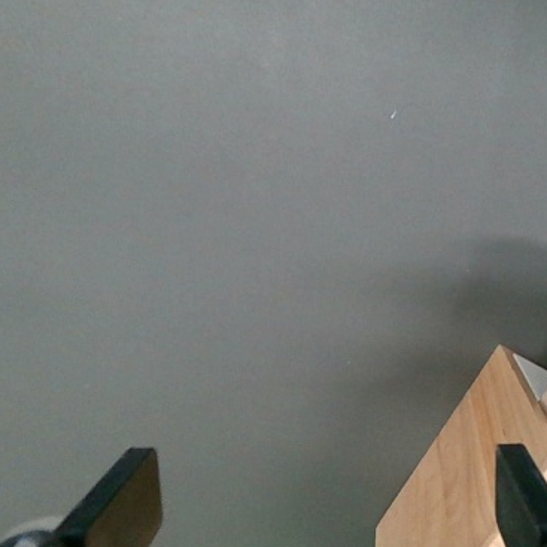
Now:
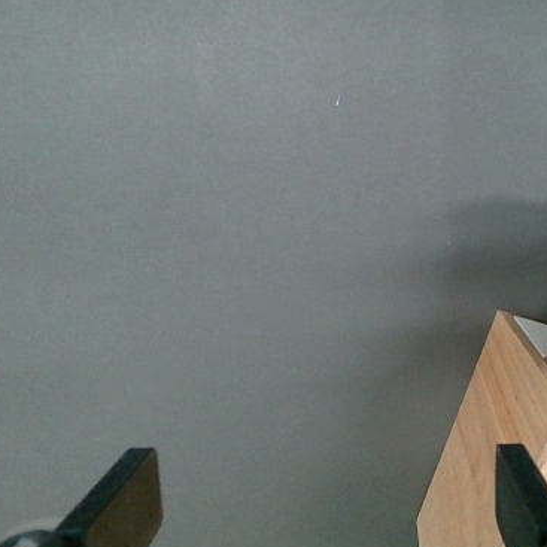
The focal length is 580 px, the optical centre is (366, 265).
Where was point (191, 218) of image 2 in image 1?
[228, 194]
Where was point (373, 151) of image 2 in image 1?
[416, 169]
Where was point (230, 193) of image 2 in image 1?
[270, 178]
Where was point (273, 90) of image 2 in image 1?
[334, 90]
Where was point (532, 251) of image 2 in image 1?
[544, 296]
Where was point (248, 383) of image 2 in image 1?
[245, 363]
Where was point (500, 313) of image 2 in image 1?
[500, 348]
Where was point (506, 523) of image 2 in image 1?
on the gripper
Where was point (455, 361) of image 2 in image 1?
[447, 384]
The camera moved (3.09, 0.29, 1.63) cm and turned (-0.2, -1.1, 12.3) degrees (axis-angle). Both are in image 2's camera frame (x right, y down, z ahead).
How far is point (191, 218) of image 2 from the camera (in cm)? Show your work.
Same point in image 1: (228, 194)
Lens distortion: small
Corrected for the turn = (228, 194) rotated by (0.2, 1.1, -12.3) degrees = (227, 222)
Shift in x = 227 − 191 = 36 px
Pixels from centre = 227 − 366 = -139 px
Depth = (focal length × move right − pixels from centre × move ahead) / shift = (580 × 3.09 − (-139) × 1.63) / 36 = (1792.2 − (-226.57)) / 36 = 2018.77 / 36 = 56.1 cm
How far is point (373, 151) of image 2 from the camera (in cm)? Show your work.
Same point in image 1: (416, 169)
Lens distortion: small
Corrected for the turn = (416, 169) rotated by (0.2, 1.1, -12.3) degrees = (405, 157)
Shift in x = 405 − 373 = 32 px
Pixels from centre = 405 − 366 = 39 px
Depth = (focal length × move right − pixels from centre × move ahead) / shift = (580 × 3.09 − 39 × 1.63) / 32 = (1792.2 − 63.57) / 32 = 1728.63 / 32 = 54.0 cm
